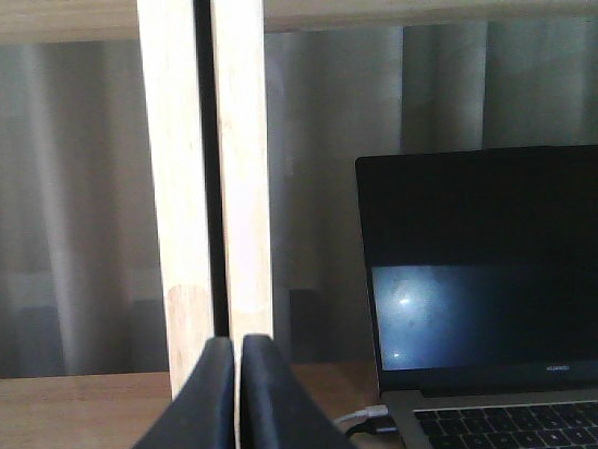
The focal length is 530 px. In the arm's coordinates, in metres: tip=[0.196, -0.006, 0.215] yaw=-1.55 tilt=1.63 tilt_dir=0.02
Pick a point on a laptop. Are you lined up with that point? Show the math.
Laptop: at (480, 239)
Spot straight below the gripper: (237, 370)
Gap right in the picture ≈ 0.216 m
Gap up in the picture ≈ 0.345 m
Picture right, in the arm's axes = (cos(yaw), sin(yaw)) = (cos(-1.55), sin(-1.55)) = (0.021, -1.000)
Picture up, in the arm's axes = (-sin(yaw), cos(yaw)) = (1.000, 0.021)
Move = gap right · picture right + gap up · picture up = 0.216 · (0.021, -1.000) + 0.345 · (1.000, 0.021) = (0.350, -0.209) m
New position = tip + move = (0.196, -0.006) + (0.350, -0.209) = (0.546, -0.215) m
Length of the move = √(0.350² + (-0.209)²) = 0.408 m
Lined up (within 0.02 m)? 0.408 ≥ 0.02, so no
